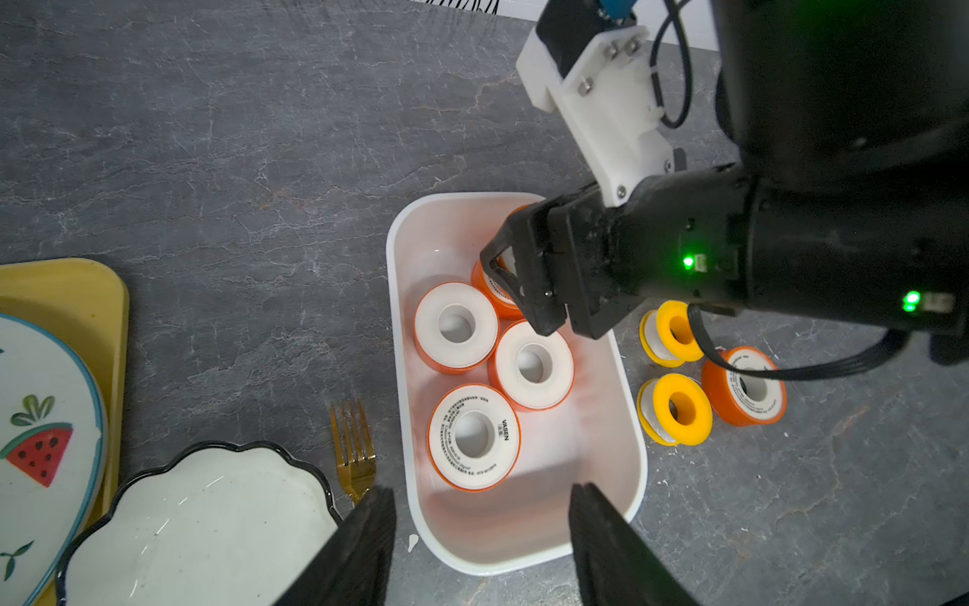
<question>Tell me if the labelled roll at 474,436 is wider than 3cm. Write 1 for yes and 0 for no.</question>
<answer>1</answer>
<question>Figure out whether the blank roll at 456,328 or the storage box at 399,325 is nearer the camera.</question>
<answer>the storage box</answer>
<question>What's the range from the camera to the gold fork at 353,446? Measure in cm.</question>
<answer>about 25.5cm</answer>
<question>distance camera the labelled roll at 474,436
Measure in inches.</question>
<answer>about 10.2in</answer>
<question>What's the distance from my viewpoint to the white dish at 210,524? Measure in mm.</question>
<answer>about 217mm</answer>
